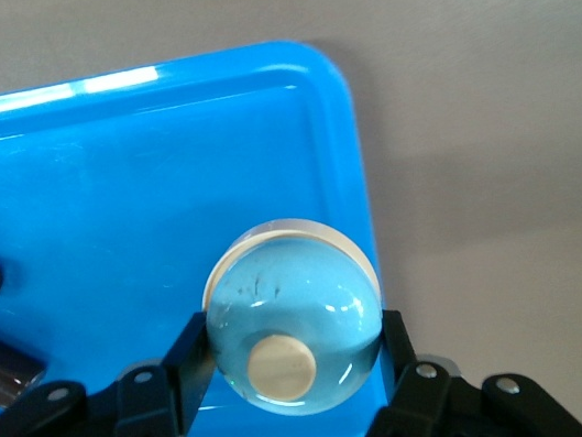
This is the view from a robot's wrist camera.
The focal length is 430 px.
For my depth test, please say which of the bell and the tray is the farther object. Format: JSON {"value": "tray"}
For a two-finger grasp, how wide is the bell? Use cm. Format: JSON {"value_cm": 5.4}
